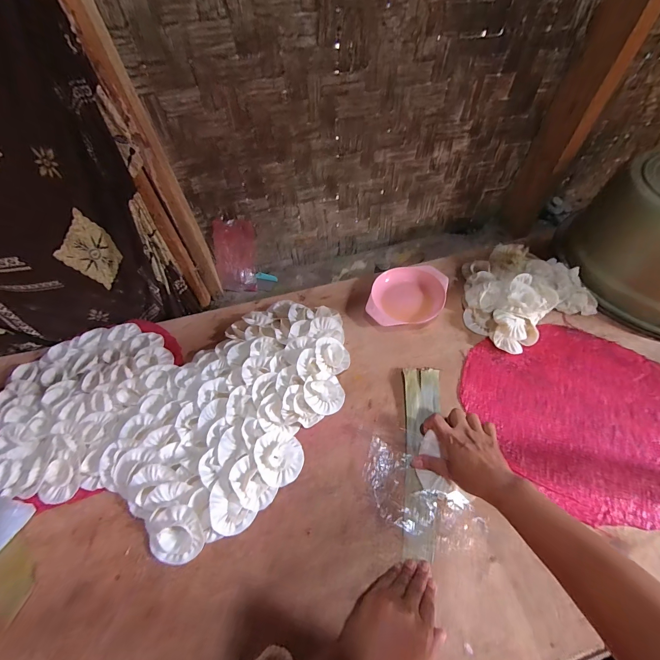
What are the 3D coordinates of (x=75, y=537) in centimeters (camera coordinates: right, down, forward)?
(-35.8, 29.0, 46.3)

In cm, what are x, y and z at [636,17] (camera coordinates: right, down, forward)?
(50.3, -51.5, 51.3)

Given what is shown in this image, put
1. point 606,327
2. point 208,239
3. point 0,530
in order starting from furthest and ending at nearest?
1. point 208,239
2. point 606,327
3. point 0,530

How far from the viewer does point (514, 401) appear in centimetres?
55.2

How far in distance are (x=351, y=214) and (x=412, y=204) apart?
169 millimetres

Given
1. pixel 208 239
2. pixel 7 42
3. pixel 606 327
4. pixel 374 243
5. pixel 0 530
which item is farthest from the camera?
pixel 374 243

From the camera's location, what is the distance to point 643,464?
0.478 meters

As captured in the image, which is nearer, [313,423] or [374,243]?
[313,423]

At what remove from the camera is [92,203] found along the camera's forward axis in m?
0.492

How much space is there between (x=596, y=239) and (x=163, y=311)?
903 millimetres

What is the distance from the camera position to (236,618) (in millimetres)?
406

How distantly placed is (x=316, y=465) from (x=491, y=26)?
817 mm

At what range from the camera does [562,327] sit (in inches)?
24.38

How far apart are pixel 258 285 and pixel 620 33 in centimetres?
85.5

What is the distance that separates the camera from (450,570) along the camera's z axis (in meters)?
0.421

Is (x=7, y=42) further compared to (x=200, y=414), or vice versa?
(x=200, y=414)

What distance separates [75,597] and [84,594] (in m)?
0.012

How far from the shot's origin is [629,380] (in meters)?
0.555

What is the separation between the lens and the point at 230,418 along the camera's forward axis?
0.529 metres

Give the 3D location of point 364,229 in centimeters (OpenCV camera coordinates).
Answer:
(9.2, -27.3, 86.2)

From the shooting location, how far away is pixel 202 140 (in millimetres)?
597

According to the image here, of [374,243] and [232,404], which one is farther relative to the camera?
[374,243]

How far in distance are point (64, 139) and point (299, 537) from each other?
0.624m
